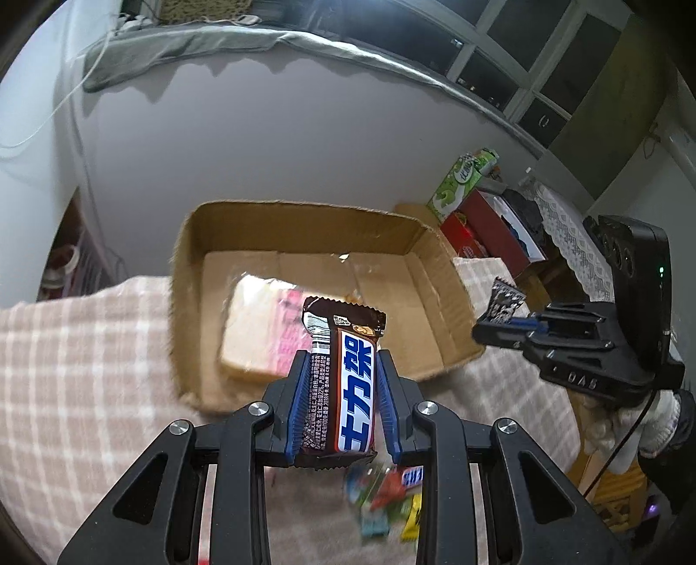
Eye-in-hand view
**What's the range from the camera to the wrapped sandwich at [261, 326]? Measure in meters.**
0.188

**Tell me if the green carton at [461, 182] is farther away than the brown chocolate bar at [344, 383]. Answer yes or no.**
yes

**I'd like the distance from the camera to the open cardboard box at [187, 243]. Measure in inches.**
7.6

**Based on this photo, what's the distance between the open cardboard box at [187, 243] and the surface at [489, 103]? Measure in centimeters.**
206.4

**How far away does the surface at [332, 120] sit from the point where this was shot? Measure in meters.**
0.532

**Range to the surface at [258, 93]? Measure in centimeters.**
41.6

